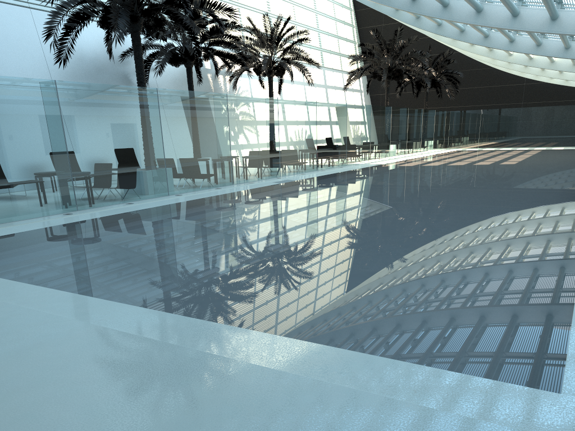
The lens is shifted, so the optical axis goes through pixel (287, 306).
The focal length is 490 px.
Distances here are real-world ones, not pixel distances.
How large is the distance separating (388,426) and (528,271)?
12.1 ft

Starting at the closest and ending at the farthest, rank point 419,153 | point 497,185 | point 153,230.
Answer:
point 153,230 → point 497,185 → point 419,153

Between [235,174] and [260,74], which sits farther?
[260,74]

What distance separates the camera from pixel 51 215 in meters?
10.3

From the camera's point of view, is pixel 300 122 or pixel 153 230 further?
pixel 300 122

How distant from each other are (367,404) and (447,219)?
6603 millimetres

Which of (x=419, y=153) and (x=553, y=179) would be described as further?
(x=419, y=153)

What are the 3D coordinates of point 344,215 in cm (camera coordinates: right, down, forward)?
(110, -176, 942)

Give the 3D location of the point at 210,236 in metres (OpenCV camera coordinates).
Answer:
(-1.24, -1.12, 7.84)

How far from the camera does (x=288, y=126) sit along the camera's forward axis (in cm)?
1761

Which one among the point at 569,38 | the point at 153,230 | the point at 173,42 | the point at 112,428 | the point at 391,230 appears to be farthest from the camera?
the point at 173,42

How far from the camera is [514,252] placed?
6199mm

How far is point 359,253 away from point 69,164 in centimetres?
733

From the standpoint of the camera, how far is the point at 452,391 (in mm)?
2946

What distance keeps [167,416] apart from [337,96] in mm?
36164

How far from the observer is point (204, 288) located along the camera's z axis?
5.18 meters

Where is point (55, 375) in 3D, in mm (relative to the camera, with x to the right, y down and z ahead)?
(-1548, 458, 3264)

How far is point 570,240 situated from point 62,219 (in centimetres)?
910

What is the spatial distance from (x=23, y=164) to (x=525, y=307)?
9460 millimetres

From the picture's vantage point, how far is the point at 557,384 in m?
3.02

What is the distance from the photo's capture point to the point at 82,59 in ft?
58.5

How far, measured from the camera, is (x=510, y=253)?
20.2ft

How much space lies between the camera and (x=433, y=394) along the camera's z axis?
2921 mm
